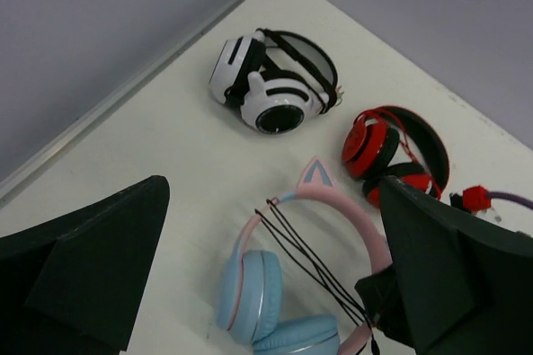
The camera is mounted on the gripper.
Along the approach direction, how far must the gripper still advance to reach the pink headband at pixel (x=316, y=186), in cm?
Answer:
13.6
On which side, left or right, of the fingers is the pink headband at pixel (x=316, y=186)?
Answer:
right
How far are the fingers' ends from the ear cup at pixel (x=313, y=334), in cm?
Answer:
24.2
